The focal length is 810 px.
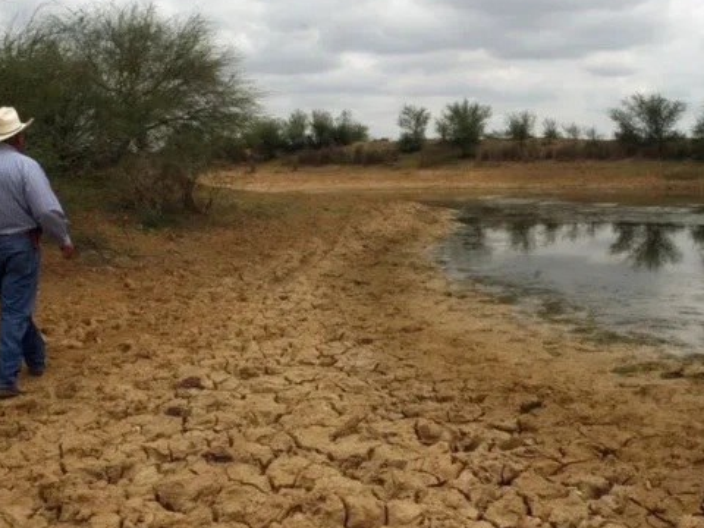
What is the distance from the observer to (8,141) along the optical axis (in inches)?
203

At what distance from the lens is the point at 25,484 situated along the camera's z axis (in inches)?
154

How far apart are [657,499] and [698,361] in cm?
303

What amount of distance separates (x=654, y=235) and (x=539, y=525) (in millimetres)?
14782

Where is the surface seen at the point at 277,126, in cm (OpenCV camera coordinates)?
(-402, -748, 4475)

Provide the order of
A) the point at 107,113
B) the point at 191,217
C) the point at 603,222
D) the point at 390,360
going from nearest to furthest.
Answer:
the point at 390,360 → the point at 107,113 → the point at 191,217 → the point at 603,222

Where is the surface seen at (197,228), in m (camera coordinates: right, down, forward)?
(-2.92, -0.68, 15.57)

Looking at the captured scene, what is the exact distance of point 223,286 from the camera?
32.1ft

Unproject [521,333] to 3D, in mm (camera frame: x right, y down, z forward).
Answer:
(1631, 670, 7764)

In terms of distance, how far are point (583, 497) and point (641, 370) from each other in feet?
8.91

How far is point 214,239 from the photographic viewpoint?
14461mm

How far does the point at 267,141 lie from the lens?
44.7m

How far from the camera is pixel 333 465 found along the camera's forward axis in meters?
4.25

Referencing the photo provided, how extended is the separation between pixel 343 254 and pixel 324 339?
253 inches

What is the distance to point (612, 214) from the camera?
73.9 feet

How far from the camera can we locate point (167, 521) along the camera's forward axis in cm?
359

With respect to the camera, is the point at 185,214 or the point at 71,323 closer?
the point at 71,323

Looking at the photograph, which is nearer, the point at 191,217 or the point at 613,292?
the point at 613,292

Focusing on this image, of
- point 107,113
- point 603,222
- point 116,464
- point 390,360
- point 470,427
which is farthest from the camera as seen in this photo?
point 603,222

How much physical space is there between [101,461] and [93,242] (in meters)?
7.45

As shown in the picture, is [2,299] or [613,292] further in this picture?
[613,292]

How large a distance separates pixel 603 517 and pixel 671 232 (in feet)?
50.2

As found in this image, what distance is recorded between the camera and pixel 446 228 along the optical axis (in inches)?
767
